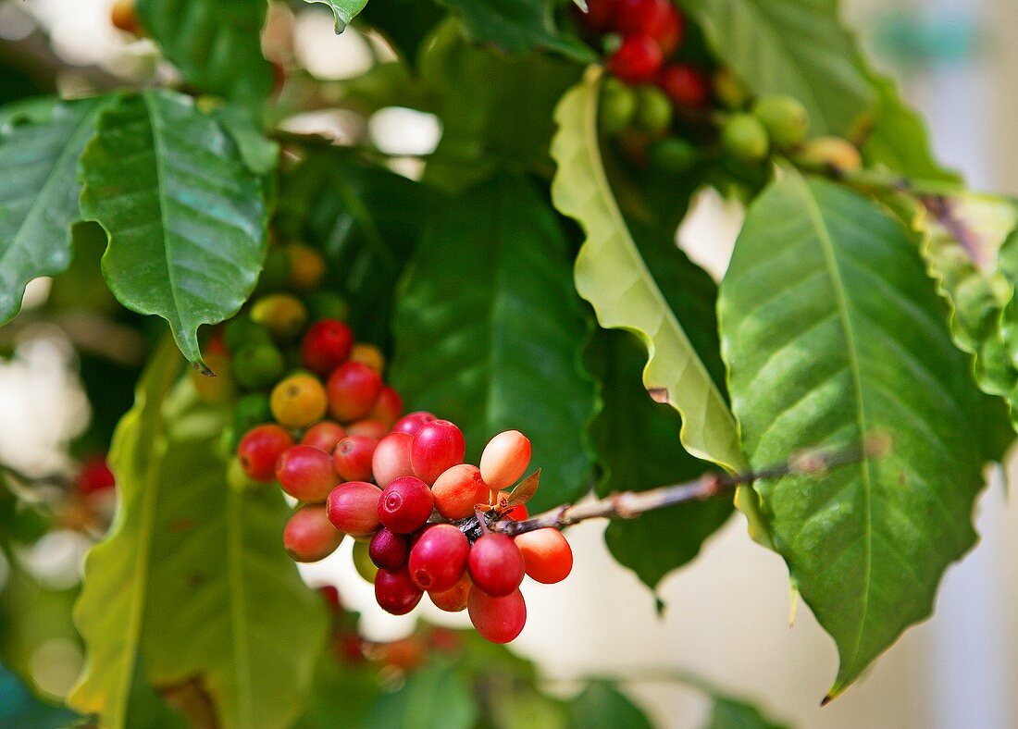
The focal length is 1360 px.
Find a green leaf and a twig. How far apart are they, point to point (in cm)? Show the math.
Green leaf: pixel (845, 387), depth ≈ 38.7 cm
Twig: pixel (690, 489), depth ≈ 26.9 cm
Gap across the image ≈ 6.2 cm
Depth gap = 38.7 - 26.9 = 11.8 cm
Distance = √(gap across the image² + depth gap²) = √(6.2² + 11.8²) = 13.3 cm
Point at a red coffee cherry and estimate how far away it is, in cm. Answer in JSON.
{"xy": [436, 449], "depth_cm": 32.5}
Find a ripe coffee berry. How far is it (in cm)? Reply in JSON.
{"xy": [439, 558], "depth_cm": 30.4}
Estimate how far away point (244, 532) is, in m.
0.499
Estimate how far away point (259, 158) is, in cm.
40.7
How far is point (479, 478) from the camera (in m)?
0.322
